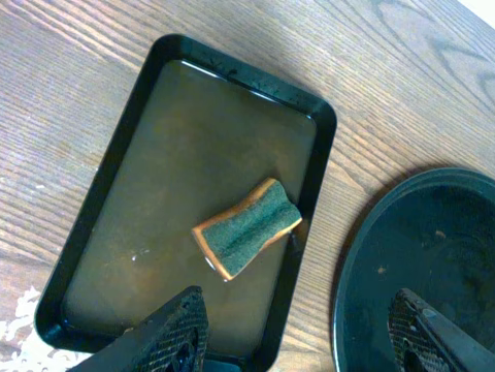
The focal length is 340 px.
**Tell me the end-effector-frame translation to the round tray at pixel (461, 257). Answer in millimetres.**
209 millimeters right; 198 millimeters down; 274 millimeters forward

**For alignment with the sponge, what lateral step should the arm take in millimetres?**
46 millimeters left

